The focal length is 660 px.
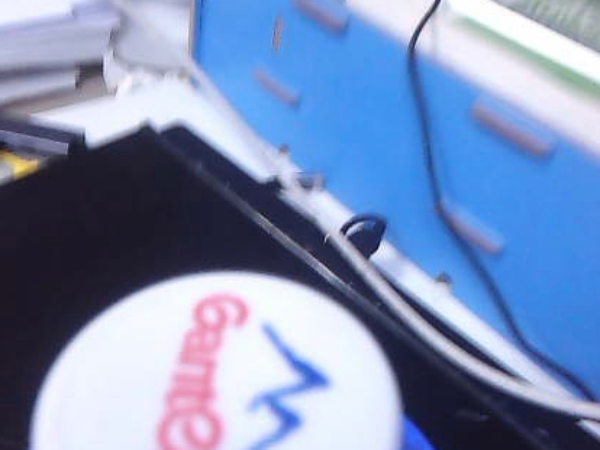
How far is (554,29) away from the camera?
33.1 centimetres

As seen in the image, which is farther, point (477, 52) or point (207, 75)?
point (207, 75)

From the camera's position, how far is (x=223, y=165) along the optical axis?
37.4 cm

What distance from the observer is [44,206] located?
32.8cm

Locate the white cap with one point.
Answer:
(219, 418)

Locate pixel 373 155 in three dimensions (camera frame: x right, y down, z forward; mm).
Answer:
(41, -39, 371)

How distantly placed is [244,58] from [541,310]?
0.797 feet

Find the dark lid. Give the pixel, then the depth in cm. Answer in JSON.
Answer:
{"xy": [5, 295], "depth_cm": 28.5}

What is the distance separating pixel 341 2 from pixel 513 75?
108 mm

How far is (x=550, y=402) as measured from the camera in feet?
0.863

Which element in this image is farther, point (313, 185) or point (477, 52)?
point (313, 185)

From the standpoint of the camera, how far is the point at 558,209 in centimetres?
29.5

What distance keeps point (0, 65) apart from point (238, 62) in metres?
0.192

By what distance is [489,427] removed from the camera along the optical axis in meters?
0.269

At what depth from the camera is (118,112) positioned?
44.8cm

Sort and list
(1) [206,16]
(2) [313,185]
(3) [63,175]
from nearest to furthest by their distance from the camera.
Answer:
(3) [63,175] < (2) [313,185] < (1) [206,16]

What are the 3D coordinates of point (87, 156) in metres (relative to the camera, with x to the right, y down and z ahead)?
(-0.116, -0.037, 0.360)

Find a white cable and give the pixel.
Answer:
(481, 376)

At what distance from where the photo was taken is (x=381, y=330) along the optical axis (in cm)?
30.0

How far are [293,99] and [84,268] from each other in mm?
172
